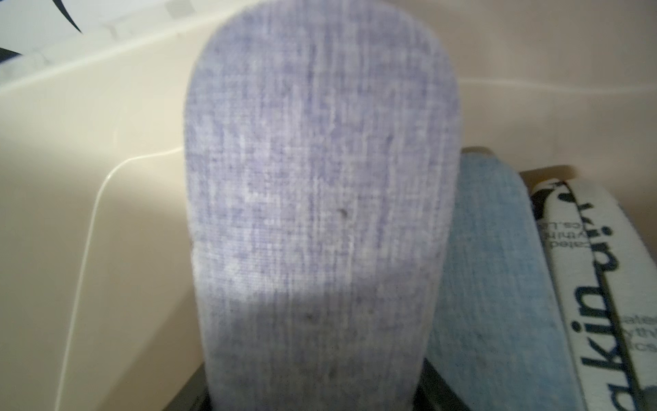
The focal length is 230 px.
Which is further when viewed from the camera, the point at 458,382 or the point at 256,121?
the point at 458,382

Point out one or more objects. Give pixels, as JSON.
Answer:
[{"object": "blue case", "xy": [498, 285]}]

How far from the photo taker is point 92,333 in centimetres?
12.2

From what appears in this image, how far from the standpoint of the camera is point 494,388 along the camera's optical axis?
7.2 centimetres

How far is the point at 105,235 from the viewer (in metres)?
0.123

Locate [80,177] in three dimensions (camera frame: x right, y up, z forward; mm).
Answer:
(-109, 12, 104)

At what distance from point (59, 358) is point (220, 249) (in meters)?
0.129

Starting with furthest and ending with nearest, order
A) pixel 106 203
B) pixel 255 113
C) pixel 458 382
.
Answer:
pixel 106 203 > pixel 458 382 > pixel 255 113

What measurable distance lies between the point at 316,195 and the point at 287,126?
1.6cm

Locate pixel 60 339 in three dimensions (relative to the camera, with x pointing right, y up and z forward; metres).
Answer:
(-0.126, -0.060, 0.111)

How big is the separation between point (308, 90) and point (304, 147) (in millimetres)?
12

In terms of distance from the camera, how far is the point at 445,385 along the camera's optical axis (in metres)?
0.063

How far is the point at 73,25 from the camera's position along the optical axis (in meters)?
0.267

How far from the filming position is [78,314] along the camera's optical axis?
0.118 metres

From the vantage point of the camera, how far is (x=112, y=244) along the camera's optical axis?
12.6 centimetres

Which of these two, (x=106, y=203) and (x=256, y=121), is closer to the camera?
(x=256, y=121)

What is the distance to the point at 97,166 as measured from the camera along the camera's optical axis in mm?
108
